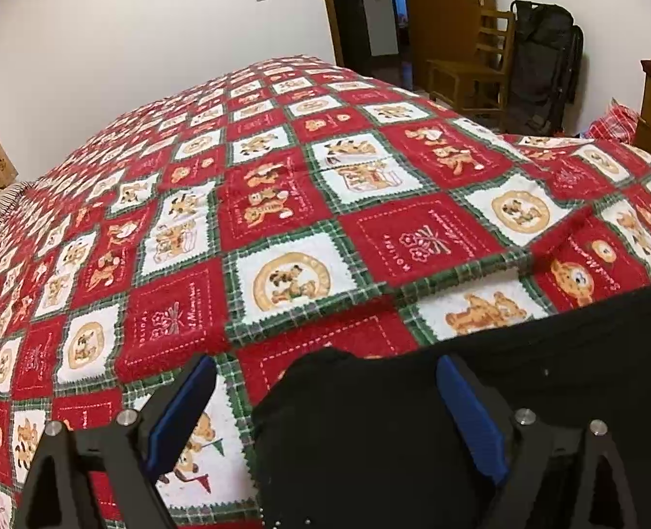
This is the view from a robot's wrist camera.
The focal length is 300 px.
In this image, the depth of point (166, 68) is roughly 1427 mm.
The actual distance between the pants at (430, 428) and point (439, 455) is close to 11 mm.
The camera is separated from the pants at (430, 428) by 91 mm.
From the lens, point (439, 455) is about 83 mm away.
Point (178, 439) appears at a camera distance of 70 mm.
